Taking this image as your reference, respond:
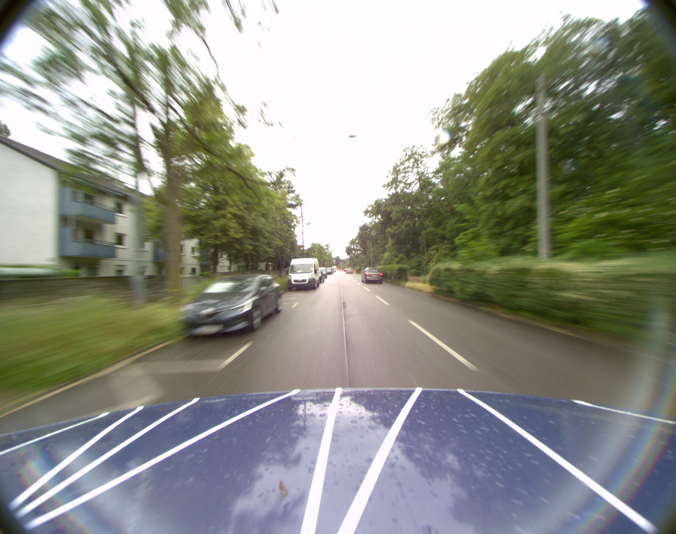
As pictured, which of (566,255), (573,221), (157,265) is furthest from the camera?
(157,265)

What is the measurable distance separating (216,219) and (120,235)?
1199cm

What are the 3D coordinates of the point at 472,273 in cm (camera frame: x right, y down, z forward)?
(503, 13, 895)

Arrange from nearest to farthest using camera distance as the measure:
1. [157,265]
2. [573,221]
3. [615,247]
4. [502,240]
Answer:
[615,247] → [573,221] → [502,240] → [157,265]

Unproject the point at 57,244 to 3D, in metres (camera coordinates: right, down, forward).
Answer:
(-18.86, -1.67, 15.87)

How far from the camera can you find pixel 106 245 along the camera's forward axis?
63.2 feet

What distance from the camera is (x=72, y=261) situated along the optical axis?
16825 mm

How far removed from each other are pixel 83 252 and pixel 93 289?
12.5 metres

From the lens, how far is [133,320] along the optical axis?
531 centimetres

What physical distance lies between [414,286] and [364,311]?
9.19 metres

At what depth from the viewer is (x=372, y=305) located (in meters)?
10.1

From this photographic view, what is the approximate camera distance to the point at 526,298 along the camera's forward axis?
6.50 metres

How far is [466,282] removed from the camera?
9346 millimetres

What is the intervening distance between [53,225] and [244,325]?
2023 cm

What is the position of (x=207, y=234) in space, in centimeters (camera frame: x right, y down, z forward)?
(-810, -218, 1455)

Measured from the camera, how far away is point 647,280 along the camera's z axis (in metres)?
3.90

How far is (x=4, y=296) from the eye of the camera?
581cm

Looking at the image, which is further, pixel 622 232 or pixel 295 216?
pixel 295 216

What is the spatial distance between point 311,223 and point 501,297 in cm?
2924

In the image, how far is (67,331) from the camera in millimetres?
4395

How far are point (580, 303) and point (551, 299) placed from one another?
725 millimetres

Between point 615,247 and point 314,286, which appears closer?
point 615,247

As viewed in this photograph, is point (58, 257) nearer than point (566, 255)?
No
